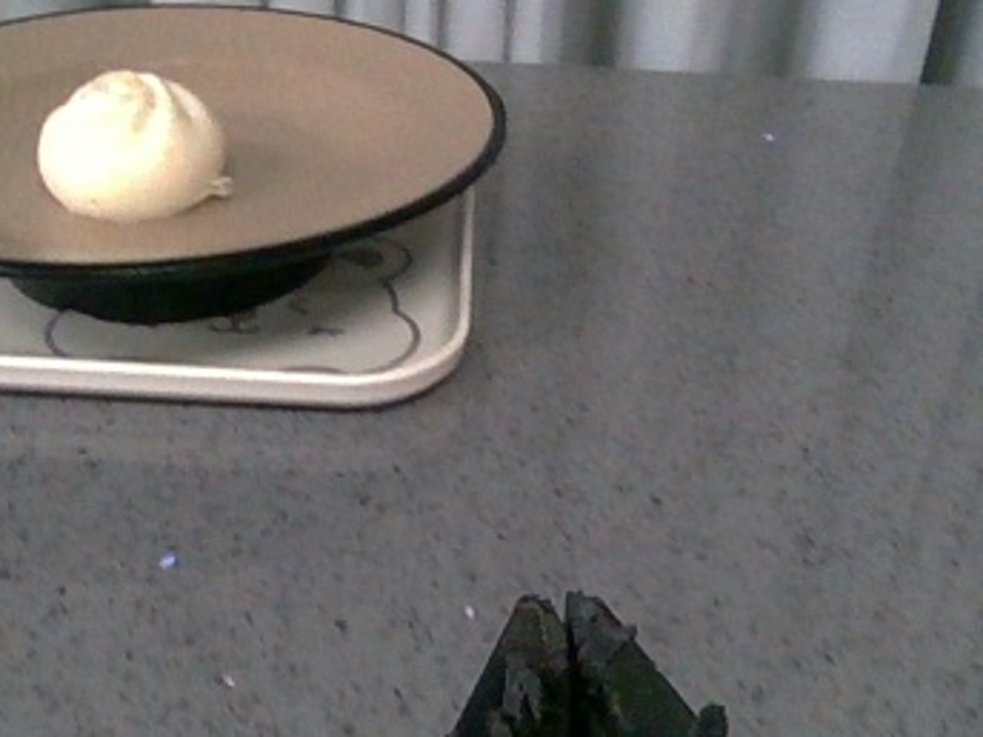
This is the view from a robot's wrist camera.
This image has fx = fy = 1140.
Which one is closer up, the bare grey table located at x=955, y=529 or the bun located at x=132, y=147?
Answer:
The bare grey table is in front.
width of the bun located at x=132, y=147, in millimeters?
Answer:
57 mm
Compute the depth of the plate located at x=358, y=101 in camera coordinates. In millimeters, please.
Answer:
421 mm.
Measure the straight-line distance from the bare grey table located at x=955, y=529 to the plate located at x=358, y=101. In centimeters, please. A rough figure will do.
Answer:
That's roughly 25 cm.
